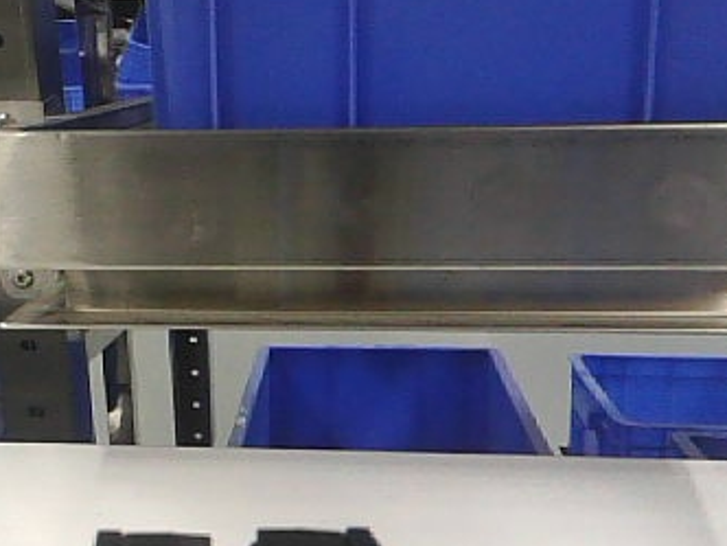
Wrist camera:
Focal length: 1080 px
What depth does the camera see the steel shelf lip at pixel x=454, y=226 at?
[A] 31cm [B] 54cm
Answer:
[B] 54cm
how about pixel x=581, y=257, is it farther than 20cm from the camera
[A] No [B] Yes
Answer:
[B] Yes
camera to pixel x=723, y=507 distance pls
[A] 13cm [B] 53cm [C] 26cm [D] 7cm
Answer:
[B] 53cm
What depth would a depth sensor at the camera report for pixel x=467, y=290?
[A] 261cm [B] 92cm [C] 155cm [D] 55cm
Answer:
[D] 55cm
How far is the steel shelf lip at pixel x=454, y=226 away from pixel x=723, y=507?
[A] 55cm [B] 95cm [C] 31cm [D] 18cm
Answer:
[D] 18cm
Give me the range from the camera to pixel x=287, y=292.
[A] 55cm [B] 17cm [C] 30cm
Answer:
[A] 55cm
Distance of pixel x=535, y=237 from the lens?
[A] 79cm [B] 54cm
Answer:
[B] 54cm
Now find how far pixel x=535, y=237 is from pixel x=364, y=38.
[A] 57cm [B] 27cm [C] 6cm [D] 13cm
Answer:
[D] 13cm
